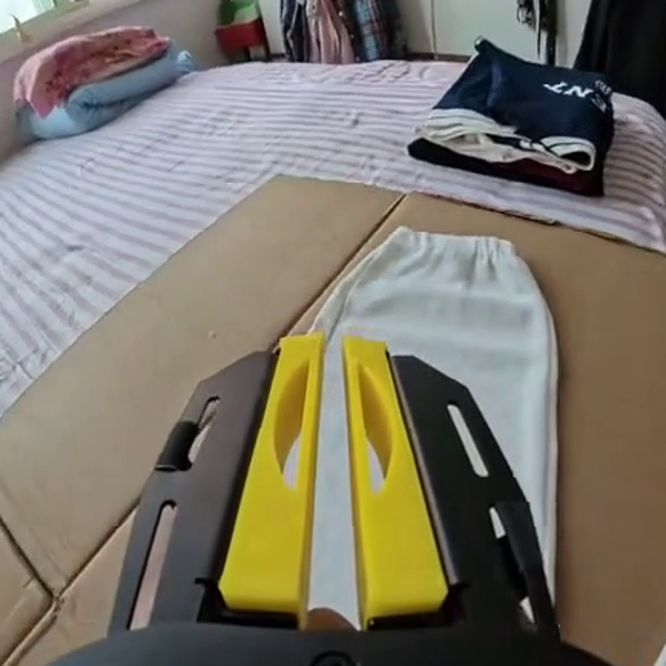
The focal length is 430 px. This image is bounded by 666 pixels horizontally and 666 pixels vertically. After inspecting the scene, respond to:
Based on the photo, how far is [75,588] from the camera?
356mm

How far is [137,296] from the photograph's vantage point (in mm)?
664

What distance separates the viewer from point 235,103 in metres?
1.340

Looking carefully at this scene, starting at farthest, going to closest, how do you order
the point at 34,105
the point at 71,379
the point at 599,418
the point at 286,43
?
the point at 286,43, the point at 34,105, the point at 71,379, the point at 599,418

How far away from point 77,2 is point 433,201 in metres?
2.671

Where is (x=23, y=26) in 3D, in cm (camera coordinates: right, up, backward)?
(-168.1, 169.8, -163.5)

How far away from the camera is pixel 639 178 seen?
27.96 inches

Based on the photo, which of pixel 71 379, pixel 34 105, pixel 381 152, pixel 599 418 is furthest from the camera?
pixel 34 105

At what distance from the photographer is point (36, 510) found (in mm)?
424

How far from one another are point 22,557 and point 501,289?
672 mm

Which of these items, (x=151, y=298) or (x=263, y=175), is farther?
(x=263, y=175)

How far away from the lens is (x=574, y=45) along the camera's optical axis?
5.053ft

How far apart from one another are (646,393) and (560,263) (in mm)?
226

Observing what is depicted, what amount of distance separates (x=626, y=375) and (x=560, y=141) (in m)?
0.435

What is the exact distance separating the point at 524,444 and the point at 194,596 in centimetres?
40.1

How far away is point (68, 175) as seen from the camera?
122.6 cm

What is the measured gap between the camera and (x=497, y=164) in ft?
2.474

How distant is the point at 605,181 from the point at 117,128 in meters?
1.644

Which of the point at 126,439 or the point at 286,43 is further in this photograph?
the point at 286,43

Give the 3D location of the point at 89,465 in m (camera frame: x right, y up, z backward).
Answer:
(-0.295, -0.161, -0.459)

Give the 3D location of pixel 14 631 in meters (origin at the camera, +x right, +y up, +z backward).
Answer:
(-0.344, -0.323, -0.320)

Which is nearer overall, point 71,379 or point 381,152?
point 71,379

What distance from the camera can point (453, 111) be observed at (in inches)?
31.06
